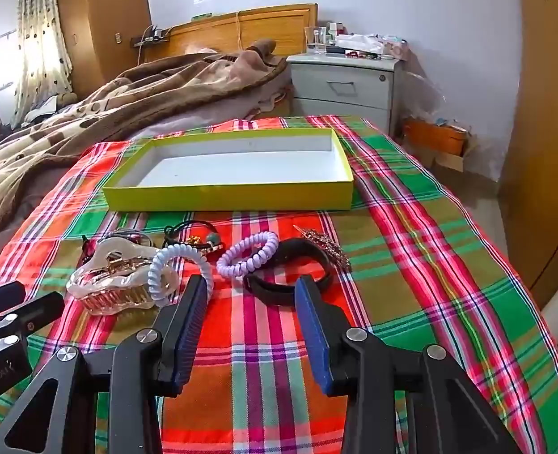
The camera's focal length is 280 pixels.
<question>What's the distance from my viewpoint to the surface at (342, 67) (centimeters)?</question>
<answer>Its depth is about 83 cm.</answer>
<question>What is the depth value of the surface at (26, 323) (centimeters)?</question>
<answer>About 9 cm from the camera.</answer>
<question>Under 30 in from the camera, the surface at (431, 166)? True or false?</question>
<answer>false</answer>
